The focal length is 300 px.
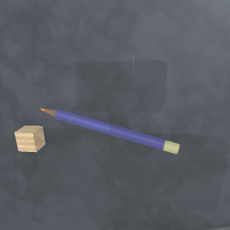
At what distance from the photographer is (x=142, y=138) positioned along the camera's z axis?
287mm

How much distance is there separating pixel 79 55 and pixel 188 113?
11.4 centimetres

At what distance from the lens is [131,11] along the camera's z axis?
0.872 feet

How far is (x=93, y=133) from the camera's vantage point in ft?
1.01

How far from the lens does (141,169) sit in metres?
0.31

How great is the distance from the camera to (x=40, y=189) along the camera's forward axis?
35.1 centimetres

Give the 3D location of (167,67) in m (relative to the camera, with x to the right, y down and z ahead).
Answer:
(0.046, -0.040, 0.271)

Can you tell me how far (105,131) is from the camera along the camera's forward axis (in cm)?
29.4

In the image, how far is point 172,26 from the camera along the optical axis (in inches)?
10.28

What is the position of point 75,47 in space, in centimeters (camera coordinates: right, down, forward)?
(-3.7, -6.1, 28.8)

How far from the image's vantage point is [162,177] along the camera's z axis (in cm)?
30.4
